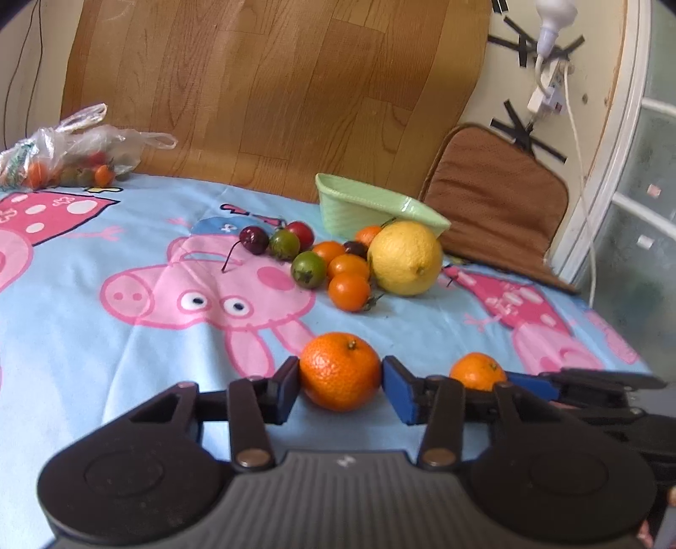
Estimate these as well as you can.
Rotate this image 180 degrees: would the red fruit at (303, 233) then appear higher than the small orange fruit at (341, 374)?
no
With col = 1 - int(2 * x / width), which index would the brown cushion at (505, 206) get, column 0 or column 1?
column 0
